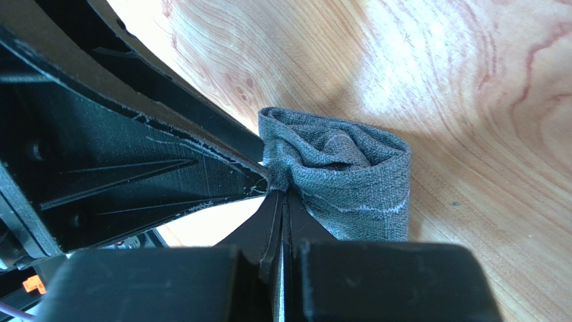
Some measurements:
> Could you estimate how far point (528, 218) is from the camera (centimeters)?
About 10.4 cm from the camera.
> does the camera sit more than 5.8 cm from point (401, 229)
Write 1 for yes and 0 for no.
1
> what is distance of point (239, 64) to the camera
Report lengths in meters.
It's about 0.173 m away.
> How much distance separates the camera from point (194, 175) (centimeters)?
That's 11.3 cm.
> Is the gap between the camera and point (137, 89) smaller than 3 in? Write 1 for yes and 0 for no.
0
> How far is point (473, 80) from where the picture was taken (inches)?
That's 3.9 in.
